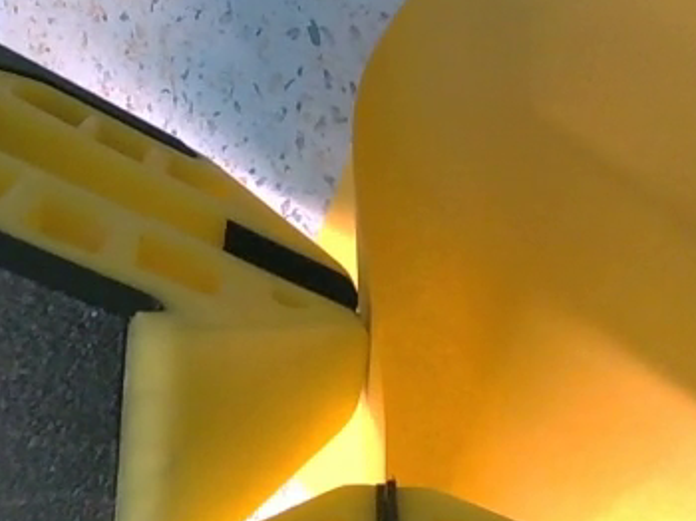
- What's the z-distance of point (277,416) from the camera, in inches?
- Around 3.5 inches.
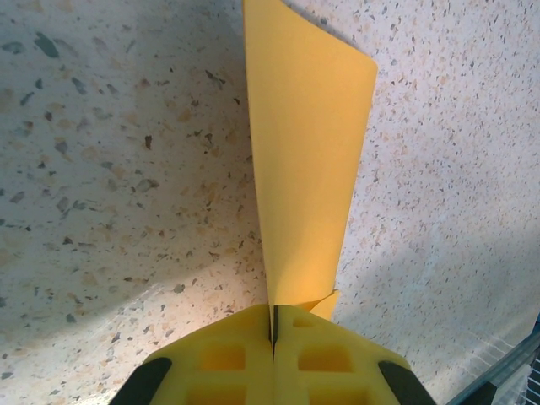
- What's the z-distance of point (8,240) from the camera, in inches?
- Around 3.0 inches.
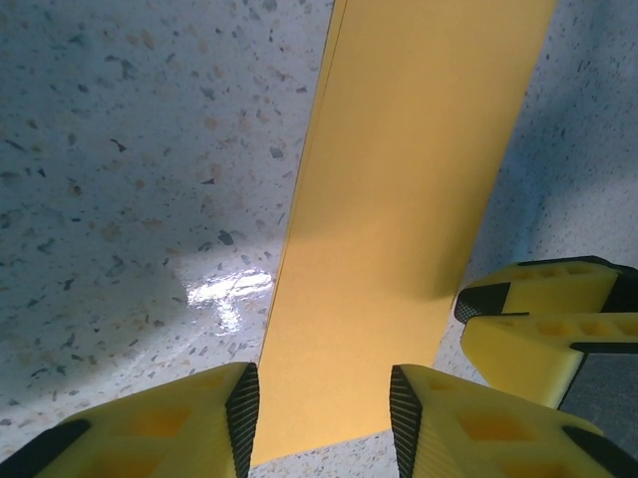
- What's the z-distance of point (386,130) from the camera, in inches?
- Around 4.9 inches.
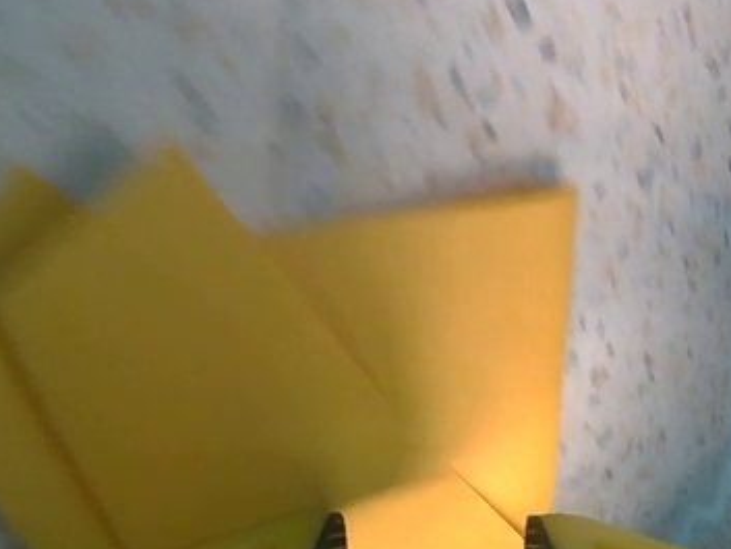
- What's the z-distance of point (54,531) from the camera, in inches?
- Around 2.9 inches.
